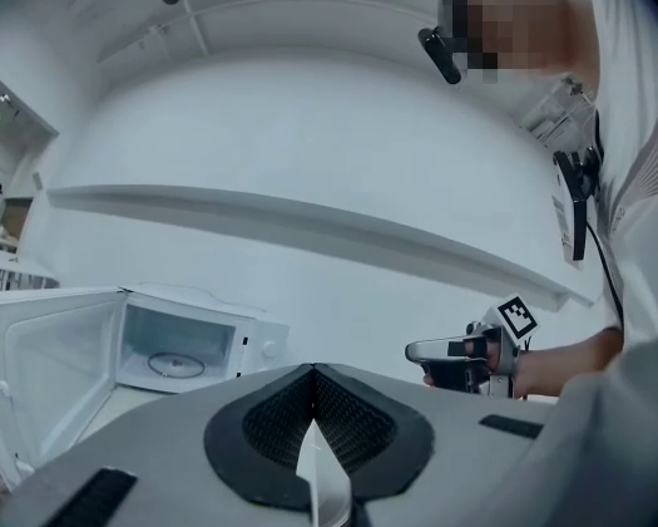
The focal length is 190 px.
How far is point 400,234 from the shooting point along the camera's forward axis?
85.8cm

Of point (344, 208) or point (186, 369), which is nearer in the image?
point (186, 369)

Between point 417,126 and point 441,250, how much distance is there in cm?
74.7

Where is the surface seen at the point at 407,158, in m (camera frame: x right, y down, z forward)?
(0.405, -0.530, 0.868)

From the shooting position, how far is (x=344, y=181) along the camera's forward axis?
0.79m

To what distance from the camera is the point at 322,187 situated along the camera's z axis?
774mm

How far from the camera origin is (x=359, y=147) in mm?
850

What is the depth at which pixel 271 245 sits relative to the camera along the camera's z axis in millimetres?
867

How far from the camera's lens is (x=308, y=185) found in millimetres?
770

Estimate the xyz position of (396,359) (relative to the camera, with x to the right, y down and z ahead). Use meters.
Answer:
(0.322, 0.443, 0.802)

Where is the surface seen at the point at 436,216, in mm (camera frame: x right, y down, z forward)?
(495, -217, 805)

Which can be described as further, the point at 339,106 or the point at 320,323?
the point at 339,106

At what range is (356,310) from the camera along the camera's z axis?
835 mm

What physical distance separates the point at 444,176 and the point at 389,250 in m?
0.50

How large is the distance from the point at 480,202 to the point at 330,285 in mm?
927

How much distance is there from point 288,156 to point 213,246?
57.1 cm

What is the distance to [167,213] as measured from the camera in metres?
0.86

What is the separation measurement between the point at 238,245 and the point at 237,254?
0.04m

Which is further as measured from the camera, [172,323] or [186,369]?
[172,323]

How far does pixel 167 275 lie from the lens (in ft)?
2.59

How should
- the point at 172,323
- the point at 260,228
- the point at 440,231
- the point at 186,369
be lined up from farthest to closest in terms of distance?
the point at 260,228, the point at 440,231, the point at 172,323, the point at 186,369

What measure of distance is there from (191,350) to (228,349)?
10.40 inches

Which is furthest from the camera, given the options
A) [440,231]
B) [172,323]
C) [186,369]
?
[440,231]
